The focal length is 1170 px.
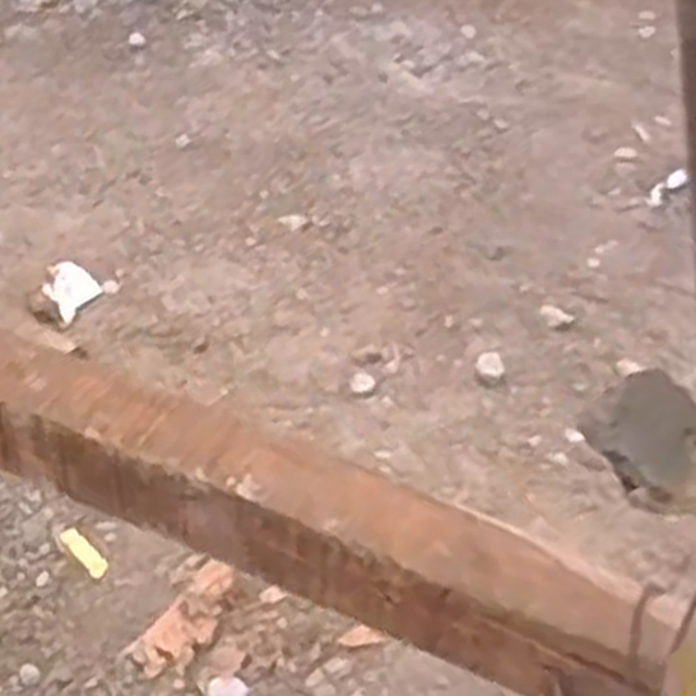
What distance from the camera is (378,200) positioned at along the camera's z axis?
127.1cm

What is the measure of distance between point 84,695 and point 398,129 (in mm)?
748

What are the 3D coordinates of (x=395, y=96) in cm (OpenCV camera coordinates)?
(5.5, -30.0, 140.5)

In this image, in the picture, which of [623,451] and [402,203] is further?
[402,203]

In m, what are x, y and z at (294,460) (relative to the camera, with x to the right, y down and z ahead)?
(-0.020, 0.042, 0.445)

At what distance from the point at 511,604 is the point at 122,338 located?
2.503 ft

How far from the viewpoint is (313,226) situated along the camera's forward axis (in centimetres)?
123.8

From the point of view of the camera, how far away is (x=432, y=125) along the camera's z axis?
1.354 meters

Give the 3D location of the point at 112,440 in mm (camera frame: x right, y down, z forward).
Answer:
(-92, 36, 455)

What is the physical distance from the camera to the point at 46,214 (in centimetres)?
123.9

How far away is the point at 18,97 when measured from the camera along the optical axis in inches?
55.46

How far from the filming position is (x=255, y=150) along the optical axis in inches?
52.26

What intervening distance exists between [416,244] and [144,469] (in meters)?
0.802

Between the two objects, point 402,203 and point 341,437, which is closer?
point 341,437

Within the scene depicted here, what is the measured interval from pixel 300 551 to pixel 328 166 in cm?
90.9

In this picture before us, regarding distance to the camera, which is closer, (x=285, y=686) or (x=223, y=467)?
(x=223, y=467)

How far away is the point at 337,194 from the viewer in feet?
4.180

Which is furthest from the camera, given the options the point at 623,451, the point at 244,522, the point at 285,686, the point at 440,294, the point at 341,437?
the point at 440,294

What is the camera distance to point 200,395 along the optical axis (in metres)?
1.071

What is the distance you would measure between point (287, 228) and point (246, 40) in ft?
1.188

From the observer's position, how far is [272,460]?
17.57 inches

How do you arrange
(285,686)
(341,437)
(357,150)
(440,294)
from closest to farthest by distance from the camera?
1. (285,686)
2. (341,437)
3. (440,294)
4. (357,150)

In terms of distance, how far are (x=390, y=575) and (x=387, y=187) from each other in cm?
89.8
